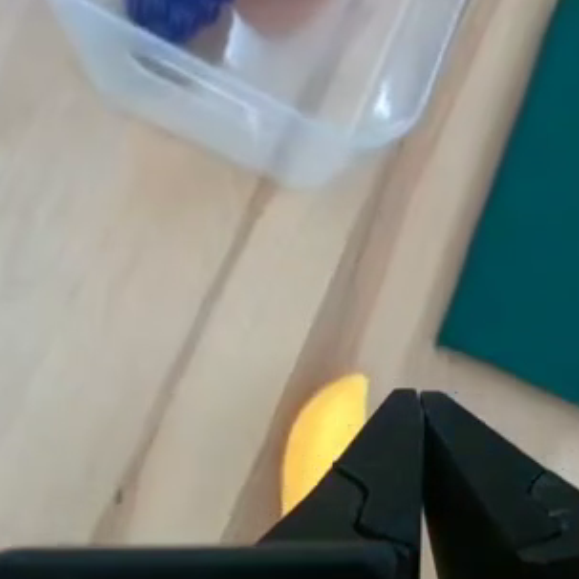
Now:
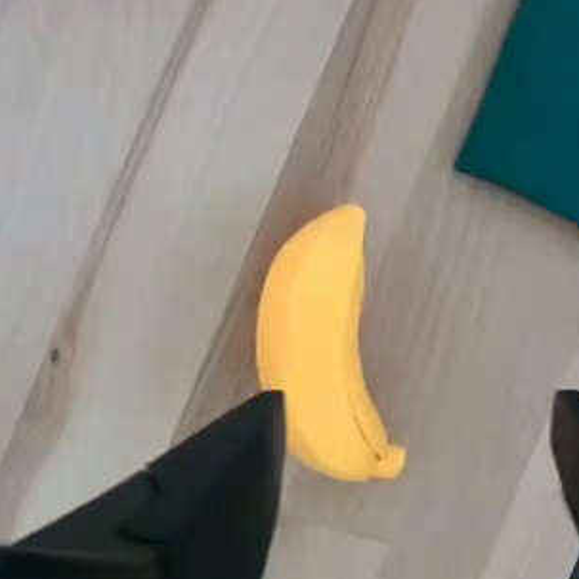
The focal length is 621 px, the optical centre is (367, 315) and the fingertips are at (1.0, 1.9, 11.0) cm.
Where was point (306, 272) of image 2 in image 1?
[322, 427]
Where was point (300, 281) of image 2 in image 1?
[317, 435]
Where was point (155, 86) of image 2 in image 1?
[208, 290]
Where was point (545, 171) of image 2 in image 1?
[508, 344]
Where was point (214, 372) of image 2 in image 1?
[244, 513]
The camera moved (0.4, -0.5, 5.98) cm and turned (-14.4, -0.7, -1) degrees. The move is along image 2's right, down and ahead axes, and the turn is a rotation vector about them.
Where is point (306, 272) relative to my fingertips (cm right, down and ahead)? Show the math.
In image 1: (322, 427)
Lens distortion: small
Corrected for the turn = (322, 427) rotated by (14.4, 0.7, 1) degrees = (330, 269)
Shift in x = 330 - 306 = 24 px
Pixels from centre = 330 - 367 = -37 px
Depth = (focal length × move right - pixels from centre × move ahead) / shift = (621 × 0.4 - (-37) × 5.98) / 24 = (248.4 - (-221.26)) / 24 = 469.66 / 24 = 19.6 cm
Right of the camera = (x - centre x) × depth / focal length = (306 - 367) × 19.6 / 621 = -1.9 cm
Down from the camera = (y - centre y) × depth / focal length = (272 - 315) × 19.6 / 621 = -1.4 cm
Offset = (right, down, depth) - fingertips = (-1.9, -1.4, 19.6) - (1.0, 1.9, 11.0) = (-2.9, -3.3, 8.6) cm
Between the fingers? no
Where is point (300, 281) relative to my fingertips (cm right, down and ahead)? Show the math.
In image 1: (317, 435)
Lens distortion: small
Corrected for the turn = (317, 435) rotated by (14.4, 0.7, 1) degrees = (325, 277)
Shift in x = 325 - 300 = 25 px
Pixels from centre = 325 - 367 = -42 px
Depth = (focal length × move right - pixels from centre × move ahead) / shift = (621 × 0.4 - (-42) × 5.98) / 25 = (248.4 - (-251.16)) / 25 = 499.56 / 25 = 20.0 cm
Right of the camera = (x - centre x) × depth / focal length = (300 - 367) × 20.0 / 621 = -2.2 cm
Down from the camera = (y - centre y) × depth / focal length = (281 - 315) × 20.0 / 621 = -1.1 cm
Offset = (right, down, depth) - fingertips = (-2.2, -1.1, 20.0) - (1.0, 1.9, 11.0) = (-3.2, -3.0, 9.0) cm
Between the fingers? no
